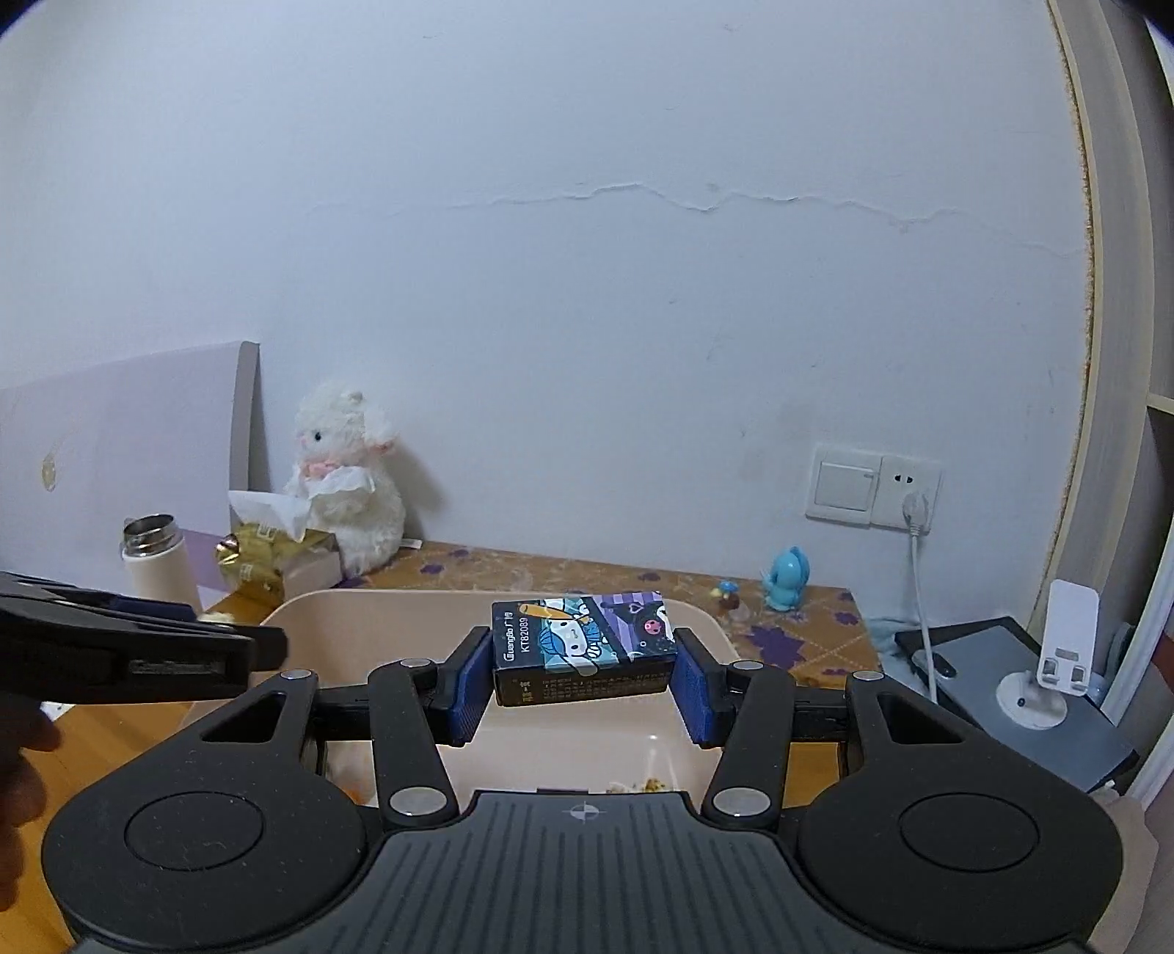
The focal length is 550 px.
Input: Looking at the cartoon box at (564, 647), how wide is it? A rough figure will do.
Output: About 1in.
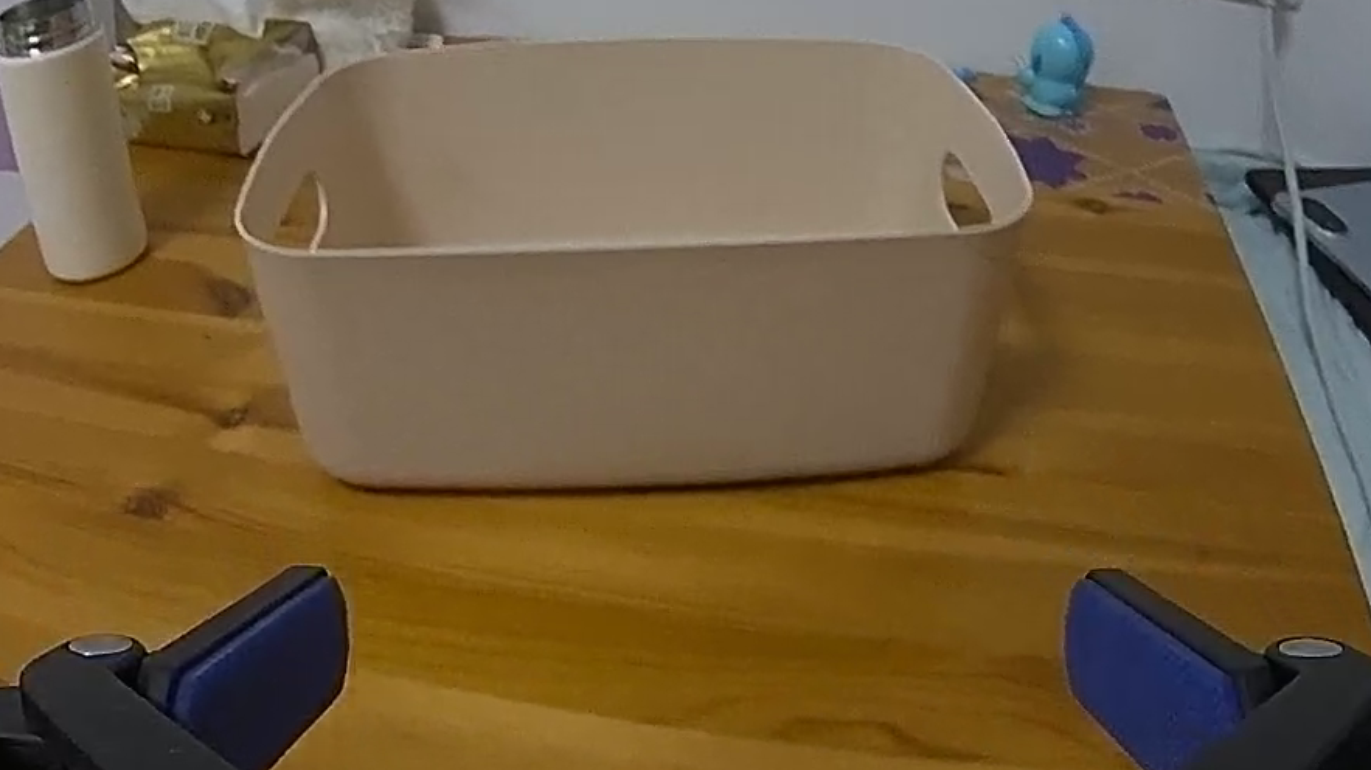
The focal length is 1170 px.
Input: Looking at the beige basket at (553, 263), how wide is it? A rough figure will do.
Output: About 10in.
